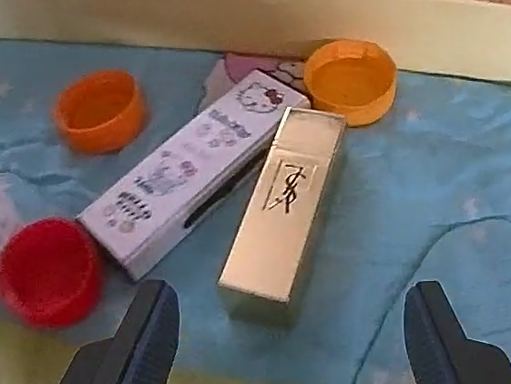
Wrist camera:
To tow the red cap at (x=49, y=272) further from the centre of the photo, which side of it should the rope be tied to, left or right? Left.
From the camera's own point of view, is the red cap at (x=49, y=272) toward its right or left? Left.
